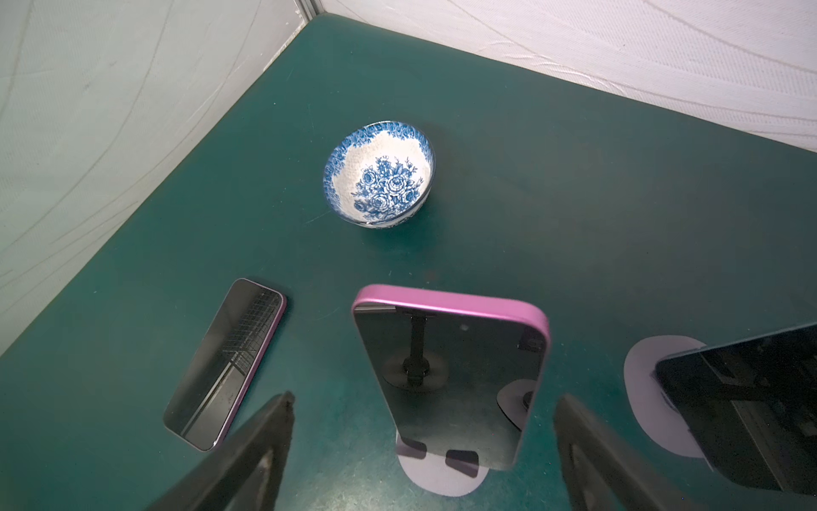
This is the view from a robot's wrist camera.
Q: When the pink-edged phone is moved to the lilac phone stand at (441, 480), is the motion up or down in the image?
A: down
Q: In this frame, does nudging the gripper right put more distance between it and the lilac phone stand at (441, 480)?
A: No.
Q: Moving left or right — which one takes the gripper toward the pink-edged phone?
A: right
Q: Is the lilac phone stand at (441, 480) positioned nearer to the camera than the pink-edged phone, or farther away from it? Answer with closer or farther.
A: farther
